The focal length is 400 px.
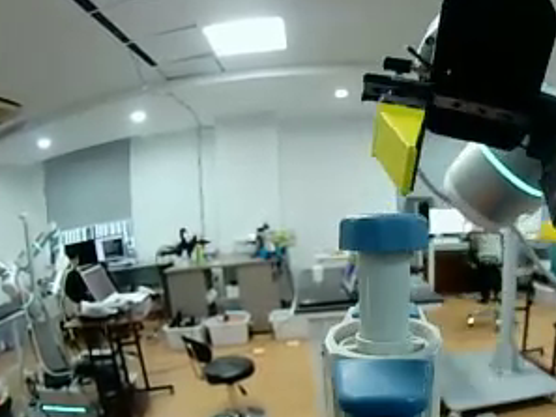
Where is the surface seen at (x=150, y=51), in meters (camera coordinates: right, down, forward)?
(-1.113, -1.349, 3.051)

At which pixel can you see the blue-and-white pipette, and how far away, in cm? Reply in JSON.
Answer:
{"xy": [382, 404], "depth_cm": 6.5}

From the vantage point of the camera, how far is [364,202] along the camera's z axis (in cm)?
521.9

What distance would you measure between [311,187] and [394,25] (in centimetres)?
270.0

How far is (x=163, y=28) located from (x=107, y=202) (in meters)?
3.47

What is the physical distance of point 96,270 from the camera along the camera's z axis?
8.229ft

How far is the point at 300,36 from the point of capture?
3.10 meters

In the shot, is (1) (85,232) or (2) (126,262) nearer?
(2) (126,262)

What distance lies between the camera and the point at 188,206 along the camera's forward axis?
5450mm

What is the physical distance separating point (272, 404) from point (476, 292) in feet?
11.27

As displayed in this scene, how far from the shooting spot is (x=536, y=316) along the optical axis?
3.25 meters

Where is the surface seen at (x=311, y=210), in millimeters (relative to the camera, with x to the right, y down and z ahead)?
(437, 26, 5207)

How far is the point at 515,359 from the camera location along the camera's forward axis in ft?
6.92

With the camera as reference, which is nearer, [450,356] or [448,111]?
[448,111]

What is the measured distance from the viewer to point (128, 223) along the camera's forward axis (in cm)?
551.9

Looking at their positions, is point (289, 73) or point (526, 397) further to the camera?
point (289, 73)

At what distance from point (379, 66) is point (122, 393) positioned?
3519 mm

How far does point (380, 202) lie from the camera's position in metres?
5.22
